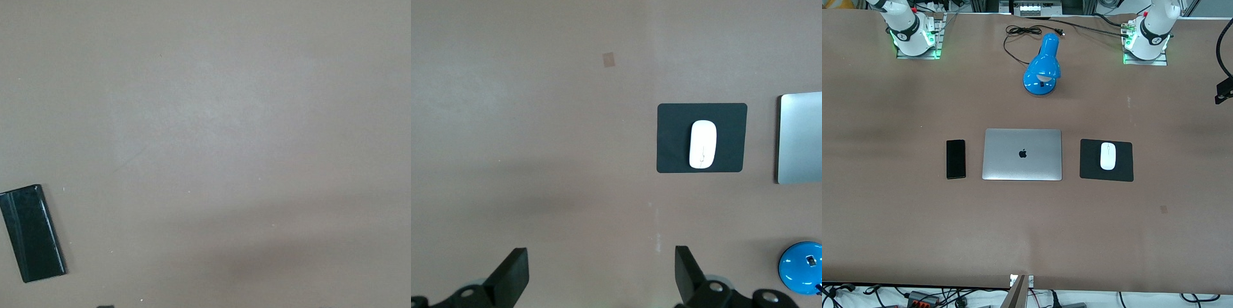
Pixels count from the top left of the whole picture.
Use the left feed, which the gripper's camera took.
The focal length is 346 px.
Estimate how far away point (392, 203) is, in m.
0.57
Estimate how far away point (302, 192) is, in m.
0.57
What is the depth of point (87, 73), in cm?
54.6
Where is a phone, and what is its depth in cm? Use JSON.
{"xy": [32, 233], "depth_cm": 57.1}
